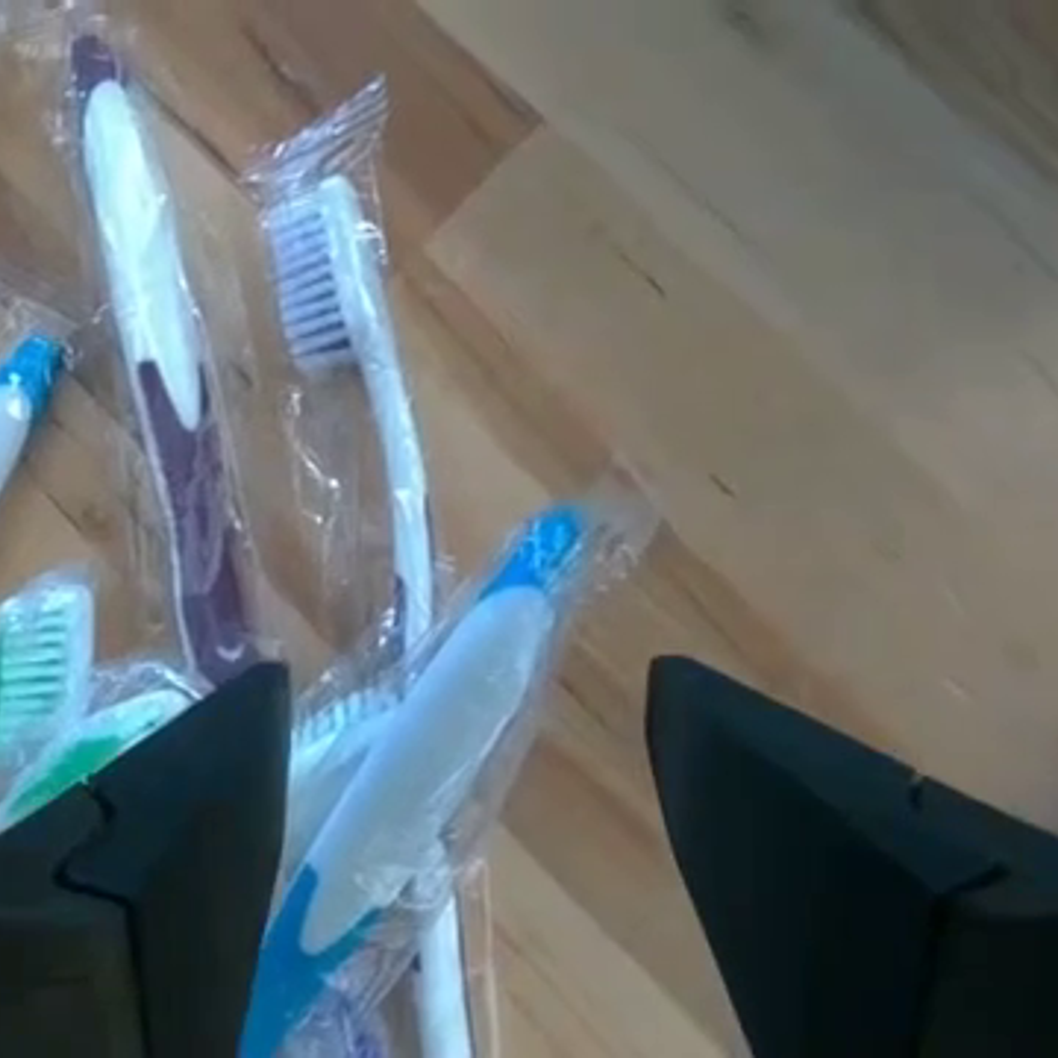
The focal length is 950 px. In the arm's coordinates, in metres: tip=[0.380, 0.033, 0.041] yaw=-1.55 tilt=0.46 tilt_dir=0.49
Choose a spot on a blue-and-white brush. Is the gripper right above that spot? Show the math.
Blue-and-white brush: at (421, 747)
Spot straight below the gripper: (490, 687)
Offset right in the picture ≈ -0.008 m
Offset up in the picture ≈ -0.008 m
Picture right, in the arm's axes = (cos(yaw), sin(yaw)) = (cos(-1.55), sin(-1.55)) = (0.021, -1.000)
Picture up, in the arm's axes = (-sin(yaw), cos(yaw)) = (1.000, 0.021)
Move = offset right × picture right + offset up × picture up = -0.008 × (0.021, -1.000) + (-0.008) × (1.000, 0.021) = (-0.008, 0.008) m
Goal = tip + move = (0.380, 0.033) + (-0.008, 0.008) = (0.372, 0.041) m
Length of the move = √((-0.008)² + 0.008²) = 0.011 m
Lined up (within 0.02 m)? 0.011 < 0.02, so yes
